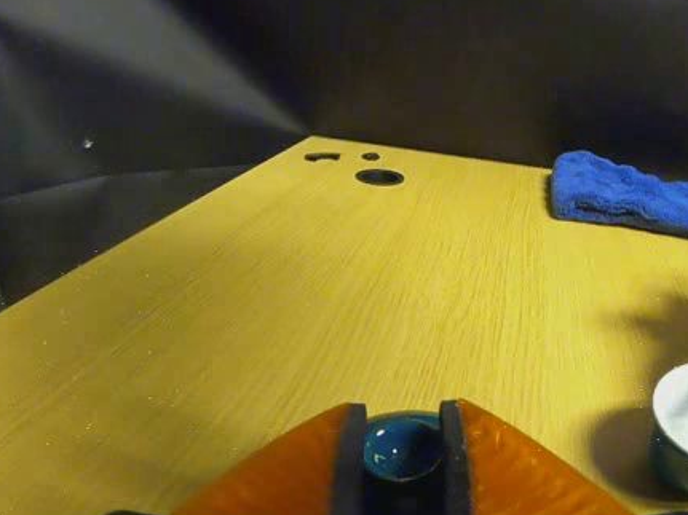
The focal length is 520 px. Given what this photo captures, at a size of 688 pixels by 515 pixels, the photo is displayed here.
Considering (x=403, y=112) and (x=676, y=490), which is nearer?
(x=676, y=490)

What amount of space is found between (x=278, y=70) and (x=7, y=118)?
38.3cm

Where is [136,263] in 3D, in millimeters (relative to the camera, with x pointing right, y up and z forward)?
(-162, -10, 377)

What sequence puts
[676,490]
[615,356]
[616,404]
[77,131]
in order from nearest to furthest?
[676,490] < [616,404] < [615,356] < [77,131]

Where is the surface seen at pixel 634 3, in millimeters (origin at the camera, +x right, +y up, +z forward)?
(320, 309, 431)

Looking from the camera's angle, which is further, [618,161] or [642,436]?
[618,161]

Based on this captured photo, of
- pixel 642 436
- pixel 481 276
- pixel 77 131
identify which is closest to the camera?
pixel 642 436

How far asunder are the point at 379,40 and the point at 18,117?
0.49 m

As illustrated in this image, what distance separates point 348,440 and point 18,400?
20.9 centimetres

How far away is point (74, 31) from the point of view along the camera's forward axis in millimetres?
550

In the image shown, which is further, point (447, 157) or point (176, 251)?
point (447, 157)

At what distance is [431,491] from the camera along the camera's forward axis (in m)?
0.11

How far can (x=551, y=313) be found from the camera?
1.089 ft

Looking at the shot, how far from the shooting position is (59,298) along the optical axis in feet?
1.05

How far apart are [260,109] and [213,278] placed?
39.3cm

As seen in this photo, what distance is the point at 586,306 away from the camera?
13.32 inches

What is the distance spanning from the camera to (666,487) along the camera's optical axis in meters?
0.18

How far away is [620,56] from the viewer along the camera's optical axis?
1.575ft

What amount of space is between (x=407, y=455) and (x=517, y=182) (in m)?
0.53

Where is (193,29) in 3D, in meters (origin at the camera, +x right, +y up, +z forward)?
(-0.212, 0.341, 0.608)

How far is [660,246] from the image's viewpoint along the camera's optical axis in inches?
16.74

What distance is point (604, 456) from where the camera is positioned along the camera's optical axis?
0.21m

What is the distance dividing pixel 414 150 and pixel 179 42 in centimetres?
37.0
